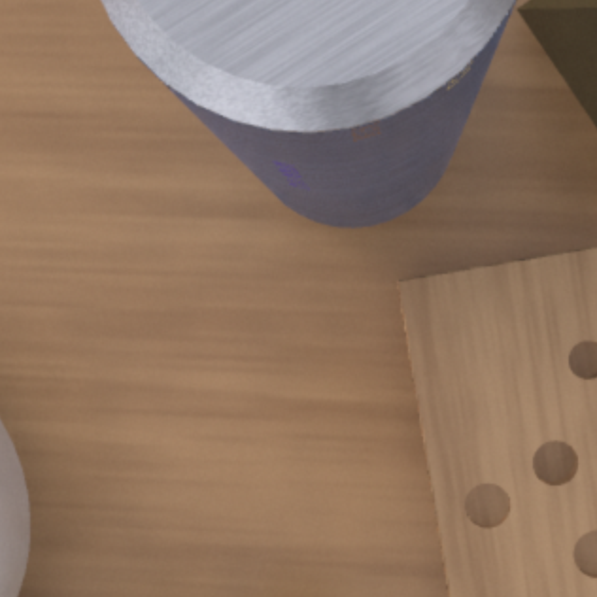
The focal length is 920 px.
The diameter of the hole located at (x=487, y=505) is 1.1 cm.
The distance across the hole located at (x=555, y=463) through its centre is 1.1 cm.
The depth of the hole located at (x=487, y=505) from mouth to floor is 0.3 cm.
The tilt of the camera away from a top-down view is 6°.
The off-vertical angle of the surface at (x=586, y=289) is 90°.
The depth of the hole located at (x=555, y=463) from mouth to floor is 0.6 cm.
